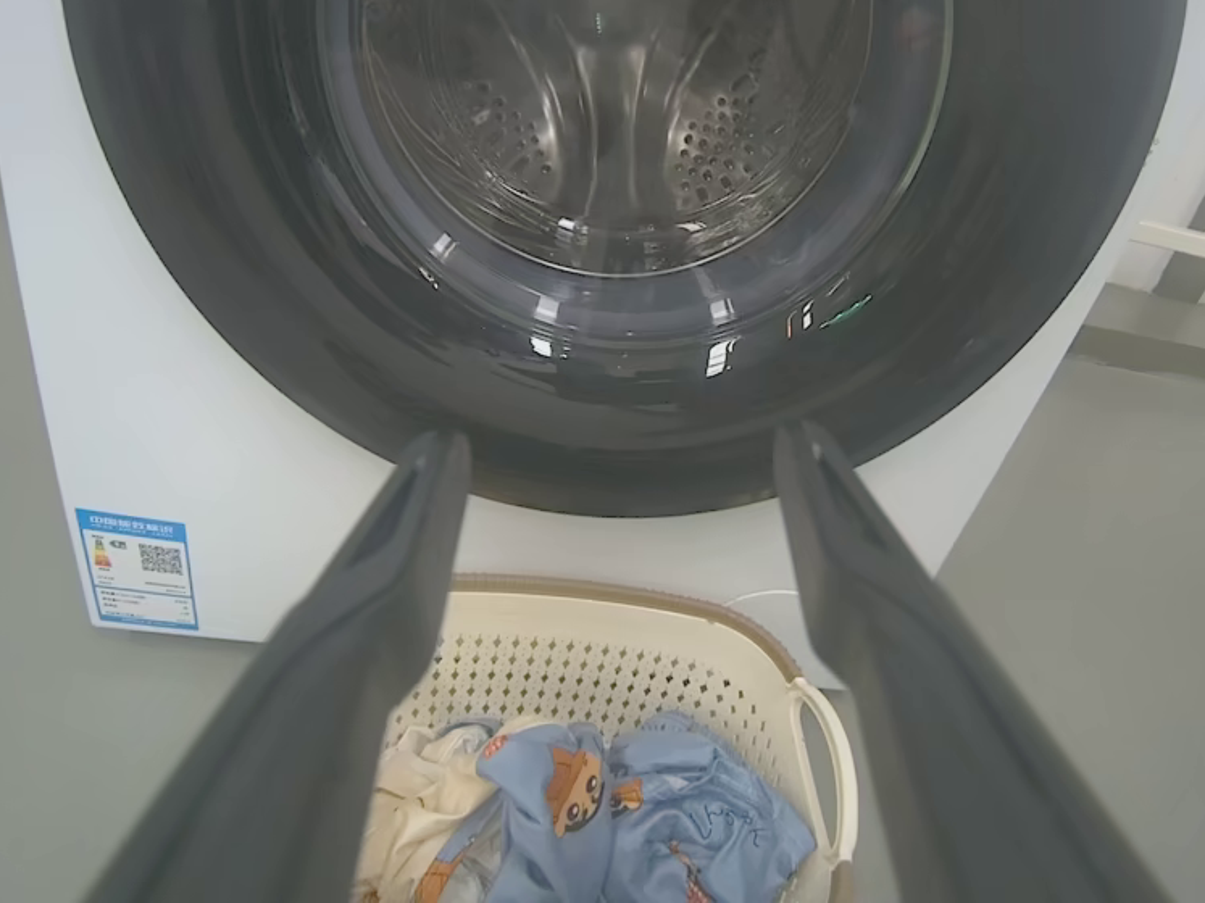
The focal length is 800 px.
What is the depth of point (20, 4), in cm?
34.8
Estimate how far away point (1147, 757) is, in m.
0.706
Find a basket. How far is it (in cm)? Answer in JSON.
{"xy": [560, 650], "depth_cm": 55.4}
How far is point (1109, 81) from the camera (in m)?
0.357
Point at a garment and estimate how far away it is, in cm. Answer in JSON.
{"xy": [712, 836], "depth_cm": 47.3}
